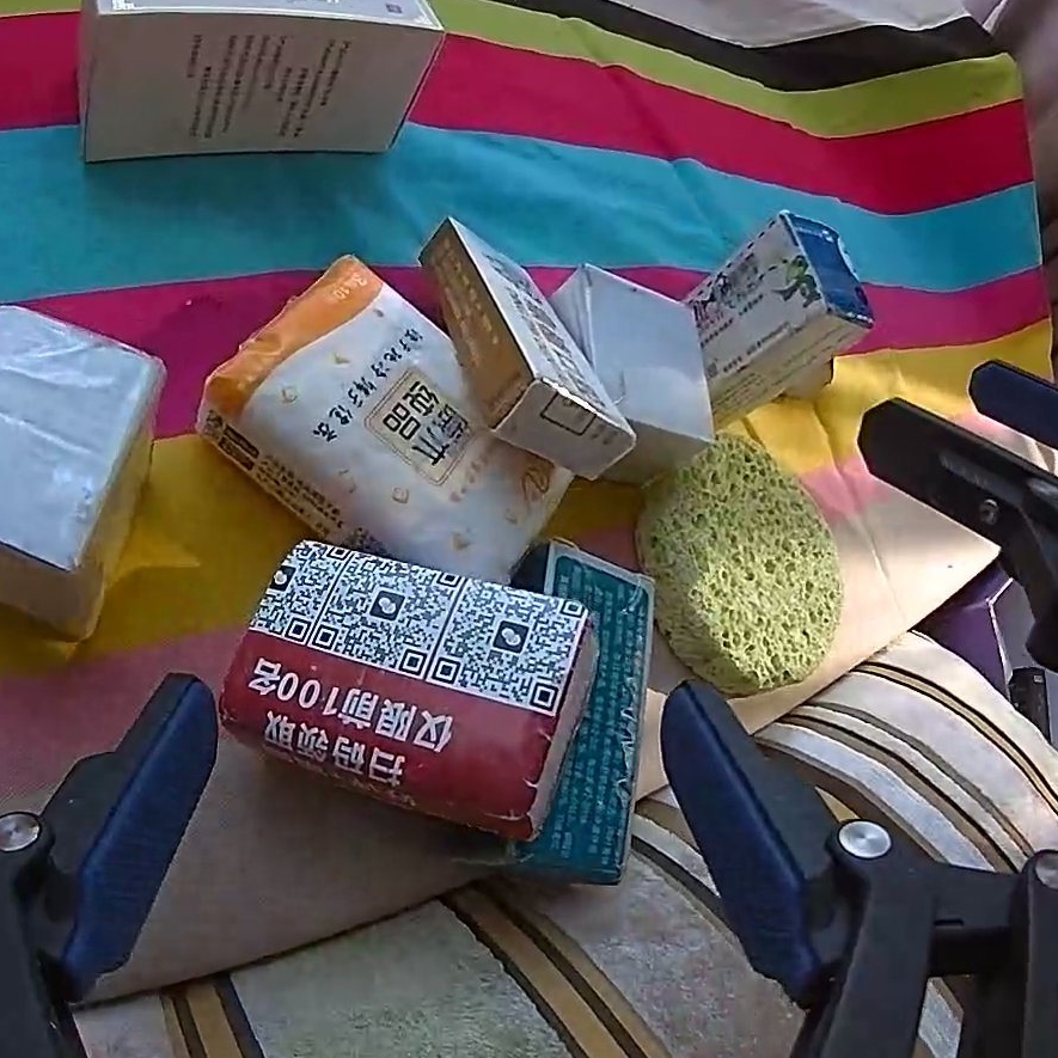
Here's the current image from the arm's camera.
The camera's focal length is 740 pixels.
### What's the red qr-code packet's width? Reply in plain English.
Something like 3.9 cm.

### Report the depth value at the large white box at 212,42. Reply in plain English.
Looks like 15.3 cm.

